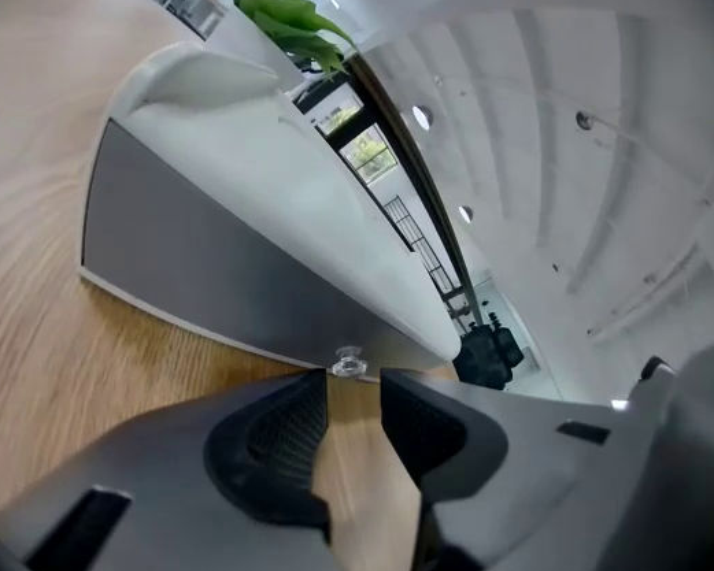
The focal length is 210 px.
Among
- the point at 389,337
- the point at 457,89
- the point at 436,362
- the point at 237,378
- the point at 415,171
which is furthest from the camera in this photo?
the point at 457,89

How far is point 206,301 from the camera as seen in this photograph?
6.4 cm

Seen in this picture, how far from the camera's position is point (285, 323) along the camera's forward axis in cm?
9.0

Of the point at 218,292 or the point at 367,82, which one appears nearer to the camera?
the point at 218,292

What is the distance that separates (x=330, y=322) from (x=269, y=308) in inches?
1.11

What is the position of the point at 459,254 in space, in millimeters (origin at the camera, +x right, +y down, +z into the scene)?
(627, -186, 1180)

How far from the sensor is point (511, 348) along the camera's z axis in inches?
60.23

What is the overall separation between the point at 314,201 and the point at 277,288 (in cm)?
4.2

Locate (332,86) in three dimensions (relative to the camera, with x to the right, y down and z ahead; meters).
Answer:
(-0.070, -0.575, 0.448)

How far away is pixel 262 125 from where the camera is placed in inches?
2.62

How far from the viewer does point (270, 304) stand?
0.271 feet

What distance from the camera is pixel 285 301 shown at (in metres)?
0.080

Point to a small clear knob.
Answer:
[348,362]

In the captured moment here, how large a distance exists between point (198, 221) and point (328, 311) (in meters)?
0.060

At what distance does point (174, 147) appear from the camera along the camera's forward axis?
0.029 m

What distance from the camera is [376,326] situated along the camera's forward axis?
0.338 feet

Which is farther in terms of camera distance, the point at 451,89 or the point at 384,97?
the point at 451,89

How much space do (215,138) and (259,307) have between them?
2.59 inches
